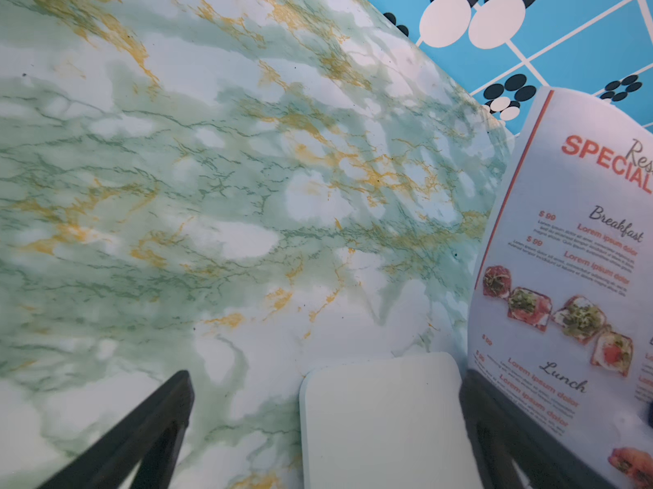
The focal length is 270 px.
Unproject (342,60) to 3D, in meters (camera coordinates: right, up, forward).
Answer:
(0.015, 0.165, 0.253)

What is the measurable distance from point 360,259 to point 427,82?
0.795ft

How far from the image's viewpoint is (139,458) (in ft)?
0.245

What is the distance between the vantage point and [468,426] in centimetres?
9.4

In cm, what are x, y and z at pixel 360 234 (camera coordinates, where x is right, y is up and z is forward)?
(2.8, 0.9, 22.6)

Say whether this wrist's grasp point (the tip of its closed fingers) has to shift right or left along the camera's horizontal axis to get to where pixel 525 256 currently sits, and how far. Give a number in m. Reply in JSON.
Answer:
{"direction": "right", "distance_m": 0.133}

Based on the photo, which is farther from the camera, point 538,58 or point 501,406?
point 538,58

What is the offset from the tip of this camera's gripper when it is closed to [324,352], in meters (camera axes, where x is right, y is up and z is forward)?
(0.001, -0.023, 0.092)

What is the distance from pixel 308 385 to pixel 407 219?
0.524ft

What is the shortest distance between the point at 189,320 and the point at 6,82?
0.454ft

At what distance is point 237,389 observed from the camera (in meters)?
0.157

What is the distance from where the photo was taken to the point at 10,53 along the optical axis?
12.6 cm

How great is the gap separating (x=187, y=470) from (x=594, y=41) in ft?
1.708

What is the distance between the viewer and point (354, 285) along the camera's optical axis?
21.3cm

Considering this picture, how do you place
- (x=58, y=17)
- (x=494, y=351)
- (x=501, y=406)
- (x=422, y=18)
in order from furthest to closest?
(x=422, y=18), (x=494, y=351), (x=58, y=17), (x=501, y=406)

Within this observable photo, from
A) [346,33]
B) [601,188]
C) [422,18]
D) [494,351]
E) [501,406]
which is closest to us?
[501,406]

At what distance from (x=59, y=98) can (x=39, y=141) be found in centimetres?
2.4

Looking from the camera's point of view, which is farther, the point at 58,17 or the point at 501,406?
the point at 58,17

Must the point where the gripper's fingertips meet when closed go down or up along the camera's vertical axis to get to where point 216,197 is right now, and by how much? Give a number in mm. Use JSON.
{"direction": "up", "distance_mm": 73}

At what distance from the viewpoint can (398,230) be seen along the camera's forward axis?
0.251 metres

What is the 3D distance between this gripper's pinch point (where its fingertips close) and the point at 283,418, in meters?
0.090

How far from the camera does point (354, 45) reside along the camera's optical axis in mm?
267

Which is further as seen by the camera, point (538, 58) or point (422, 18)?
point (538, 58)

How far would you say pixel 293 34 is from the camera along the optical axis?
226mm

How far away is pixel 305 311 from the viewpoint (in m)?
0.187

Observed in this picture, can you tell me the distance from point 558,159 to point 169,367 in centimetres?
24.8

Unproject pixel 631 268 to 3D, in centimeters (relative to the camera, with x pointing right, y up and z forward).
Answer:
(18.7, -1.4, 17.3)
